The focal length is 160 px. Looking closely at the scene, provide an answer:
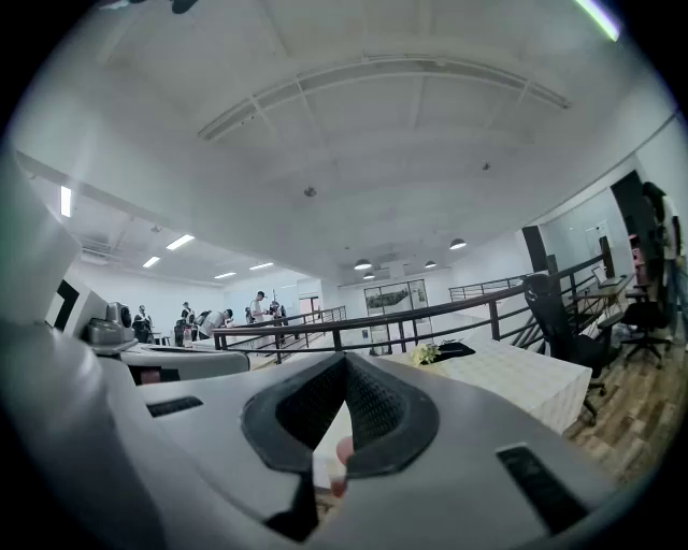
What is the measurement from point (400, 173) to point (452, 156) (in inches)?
45.71

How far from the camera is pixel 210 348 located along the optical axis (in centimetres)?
188.7

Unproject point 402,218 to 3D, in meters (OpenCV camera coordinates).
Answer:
(1.703, -1.680, 4.714)

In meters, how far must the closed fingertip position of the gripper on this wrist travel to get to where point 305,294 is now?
6.484

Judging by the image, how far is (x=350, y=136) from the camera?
7.172ft

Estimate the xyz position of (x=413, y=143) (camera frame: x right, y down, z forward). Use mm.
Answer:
(1190, -2338, 2346)

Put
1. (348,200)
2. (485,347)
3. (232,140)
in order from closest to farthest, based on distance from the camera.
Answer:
(485,347)
(232,140)
(348,200)

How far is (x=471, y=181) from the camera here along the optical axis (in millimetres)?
3177

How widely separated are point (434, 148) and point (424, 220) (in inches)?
105.46

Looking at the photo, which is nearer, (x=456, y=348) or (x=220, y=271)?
(x=456, y=348)

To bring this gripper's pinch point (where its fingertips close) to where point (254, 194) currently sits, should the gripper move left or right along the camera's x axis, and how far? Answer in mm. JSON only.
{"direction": "left", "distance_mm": 1592}

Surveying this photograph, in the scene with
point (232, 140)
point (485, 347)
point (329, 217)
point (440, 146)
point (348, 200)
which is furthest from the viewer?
point (329, 217)

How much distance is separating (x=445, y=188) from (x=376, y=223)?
219.6cm

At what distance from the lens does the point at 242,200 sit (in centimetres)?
219.1

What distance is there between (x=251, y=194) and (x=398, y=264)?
19.943 ft

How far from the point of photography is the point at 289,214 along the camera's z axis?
3.525 meters

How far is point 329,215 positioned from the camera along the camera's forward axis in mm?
4181

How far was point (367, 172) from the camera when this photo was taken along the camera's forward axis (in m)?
2.971

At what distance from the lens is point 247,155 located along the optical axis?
2.082 meters

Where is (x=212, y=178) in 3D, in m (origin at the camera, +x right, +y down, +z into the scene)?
(-1.790, -1.255, 1.607)

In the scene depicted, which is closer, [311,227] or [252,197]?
[252,197]

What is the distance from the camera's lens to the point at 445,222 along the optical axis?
5.084 metres

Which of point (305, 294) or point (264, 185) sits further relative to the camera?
point (305, 294)

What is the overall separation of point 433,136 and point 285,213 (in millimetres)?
3329

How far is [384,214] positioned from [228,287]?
6.761 m

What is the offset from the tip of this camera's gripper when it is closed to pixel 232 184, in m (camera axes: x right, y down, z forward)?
(-1.703, -1.386, 1.850)

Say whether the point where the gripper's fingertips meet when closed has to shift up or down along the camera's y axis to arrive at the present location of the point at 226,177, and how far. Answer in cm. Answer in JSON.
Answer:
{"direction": "up", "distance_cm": 143.0}
